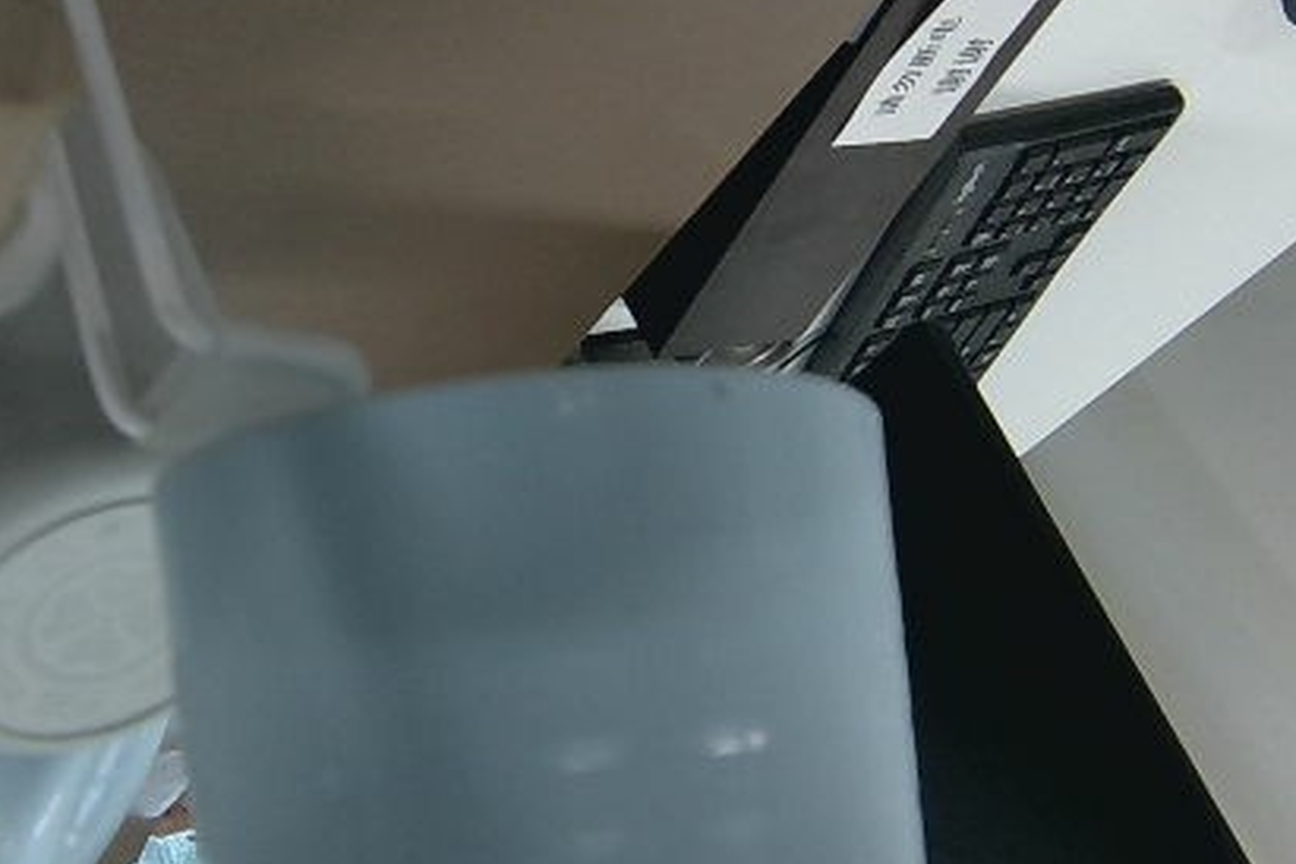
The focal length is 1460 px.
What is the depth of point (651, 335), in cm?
62.2
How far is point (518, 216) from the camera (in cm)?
43.4
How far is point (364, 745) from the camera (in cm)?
11.0
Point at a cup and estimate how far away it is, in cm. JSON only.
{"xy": [543, 685], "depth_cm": 10.6}
